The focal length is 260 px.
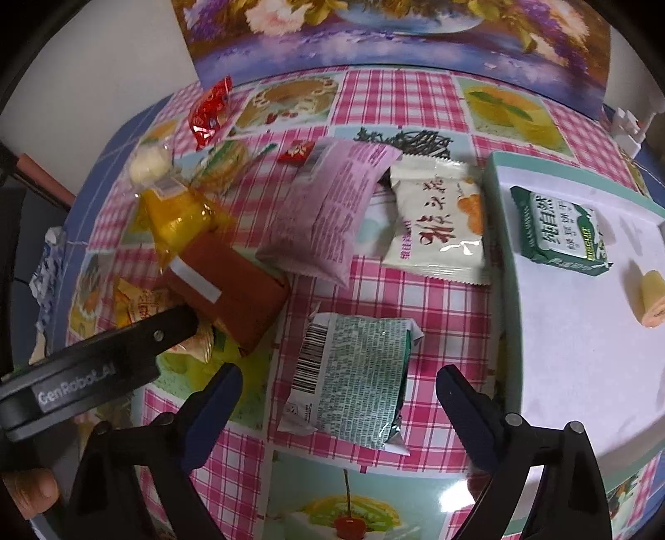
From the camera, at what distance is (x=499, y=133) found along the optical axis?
0.158 meters

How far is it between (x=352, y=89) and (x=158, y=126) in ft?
1.122

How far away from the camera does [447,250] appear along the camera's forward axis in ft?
0.406

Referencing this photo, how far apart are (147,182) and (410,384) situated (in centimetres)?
30.8

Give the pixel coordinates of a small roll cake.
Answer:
[653, 297]

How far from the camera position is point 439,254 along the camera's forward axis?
0.125 meters

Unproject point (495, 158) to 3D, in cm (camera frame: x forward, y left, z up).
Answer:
(12.4, -10.1, 8.6)

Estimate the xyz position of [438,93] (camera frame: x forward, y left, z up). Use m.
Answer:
(0.182, -0.101, 0.198)

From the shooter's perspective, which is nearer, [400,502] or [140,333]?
[140,333]

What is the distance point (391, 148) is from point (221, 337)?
0.540ft

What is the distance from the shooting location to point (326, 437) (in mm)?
128

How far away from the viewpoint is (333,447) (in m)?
0.126

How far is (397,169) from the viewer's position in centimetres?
14.9

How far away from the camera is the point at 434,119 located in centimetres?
17.2

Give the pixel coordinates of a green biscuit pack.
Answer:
(558,229)

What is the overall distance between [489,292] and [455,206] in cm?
5.4

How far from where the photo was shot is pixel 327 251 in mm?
127

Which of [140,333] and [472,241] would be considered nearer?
[140,333]

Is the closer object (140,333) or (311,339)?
(140,333)
